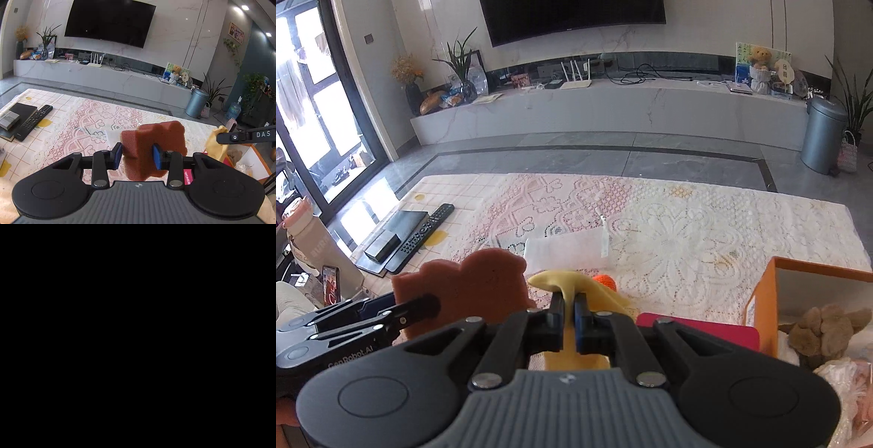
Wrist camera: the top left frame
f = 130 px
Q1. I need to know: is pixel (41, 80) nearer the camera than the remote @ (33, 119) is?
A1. no

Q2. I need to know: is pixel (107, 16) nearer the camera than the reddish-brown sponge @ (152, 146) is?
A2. no

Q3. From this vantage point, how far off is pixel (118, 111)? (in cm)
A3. 55.7 centimetres

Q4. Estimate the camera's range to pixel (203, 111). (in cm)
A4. 176.1 centimetres

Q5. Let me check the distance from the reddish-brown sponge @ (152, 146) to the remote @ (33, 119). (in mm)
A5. 433 millimetres

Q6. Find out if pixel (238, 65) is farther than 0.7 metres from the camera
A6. yes

